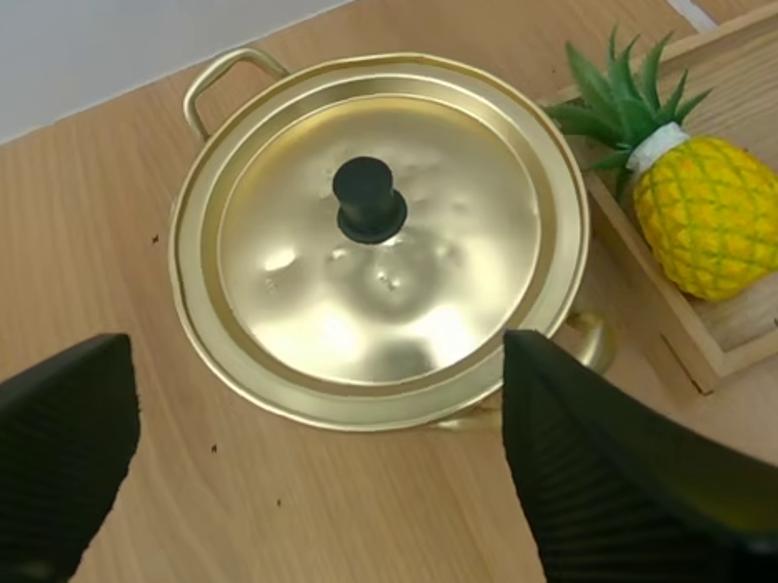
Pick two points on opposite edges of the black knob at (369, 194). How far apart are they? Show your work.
True span ≈ 3.4 cm
Edges: (364, 157), (376, 243)
Span in pixels = √((376 − 364)² + (243 − 157)²) = 87 px
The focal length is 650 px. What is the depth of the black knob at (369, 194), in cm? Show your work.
Depth = focal length × true span / span in pixels = 650 × 3.4 / 87 = 25.4 cm
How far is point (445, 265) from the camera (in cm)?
24.7
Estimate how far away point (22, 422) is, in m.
0.082
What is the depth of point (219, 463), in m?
0.294
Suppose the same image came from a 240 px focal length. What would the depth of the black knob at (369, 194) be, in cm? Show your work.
Depth = focal length × true span / span in pixels = 240 × 3.4 / 87 = 9.4 cm
